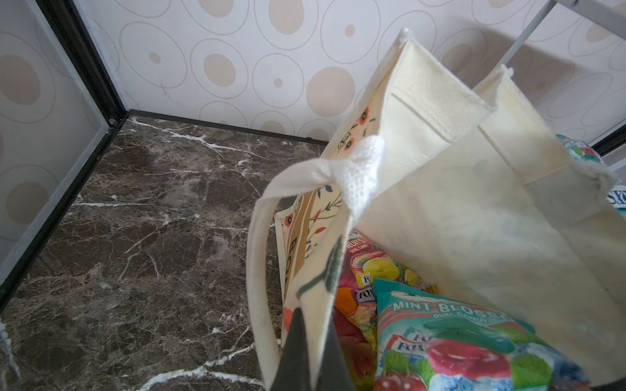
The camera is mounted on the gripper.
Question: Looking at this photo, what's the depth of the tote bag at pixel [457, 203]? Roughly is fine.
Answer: I'd estimate 22 cm.

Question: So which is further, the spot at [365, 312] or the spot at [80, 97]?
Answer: The spot at [80, 97], it's more distant.

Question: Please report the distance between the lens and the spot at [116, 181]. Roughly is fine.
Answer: 35 cm, roughly.

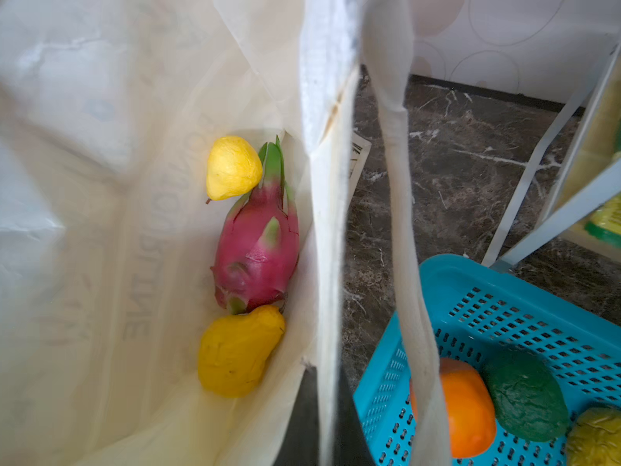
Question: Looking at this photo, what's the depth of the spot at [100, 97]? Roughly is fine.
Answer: I'd estimate 17 cm.

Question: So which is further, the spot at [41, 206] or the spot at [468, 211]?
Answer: The spot at [468, 211], it's more distant.

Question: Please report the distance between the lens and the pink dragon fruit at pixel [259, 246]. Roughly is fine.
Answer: 22 cm, roughly.

